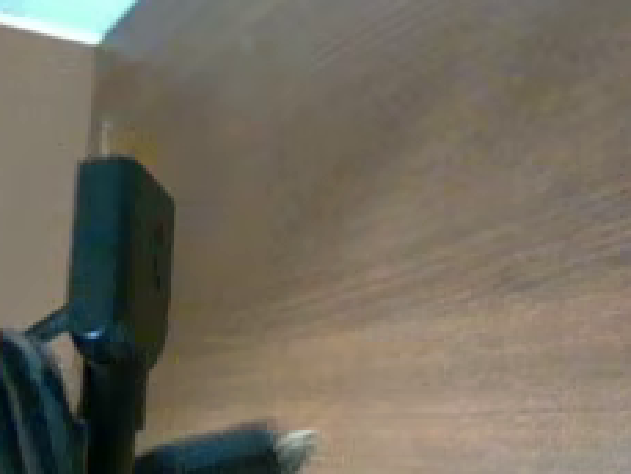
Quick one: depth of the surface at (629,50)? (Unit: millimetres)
468 mm
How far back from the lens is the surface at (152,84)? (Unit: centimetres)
95.0 cm
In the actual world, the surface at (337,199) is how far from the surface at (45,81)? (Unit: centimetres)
56.7 cm
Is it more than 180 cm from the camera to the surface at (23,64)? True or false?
false
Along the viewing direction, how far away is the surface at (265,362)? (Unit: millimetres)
676 mm
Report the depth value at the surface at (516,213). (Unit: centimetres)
50.5 cm
